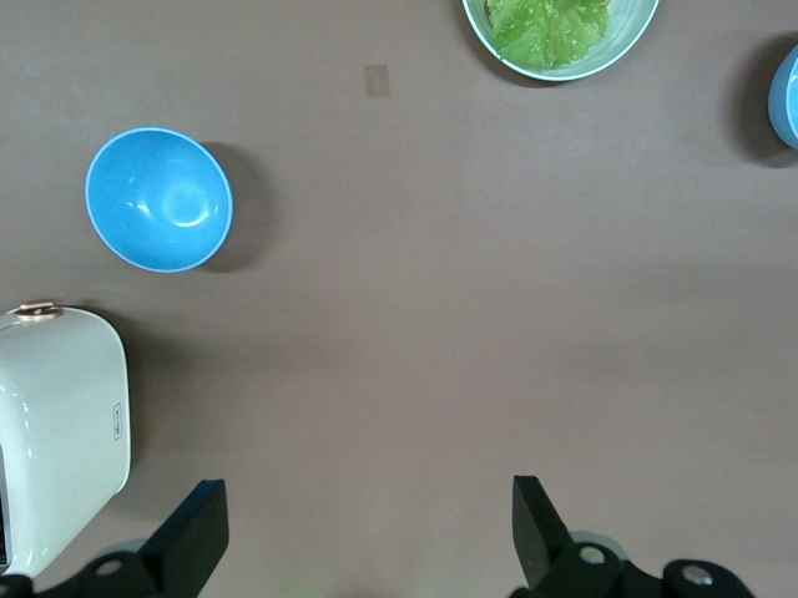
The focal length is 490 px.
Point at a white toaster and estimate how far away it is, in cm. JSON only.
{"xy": [65, 414], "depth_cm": 43.5}
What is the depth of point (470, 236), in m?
0.53
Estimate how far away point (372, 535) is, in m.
0.61
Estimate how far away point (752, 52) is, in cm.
49.5
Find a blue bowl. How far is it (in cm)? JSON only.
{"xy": [158, 198], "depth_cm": 49.5}
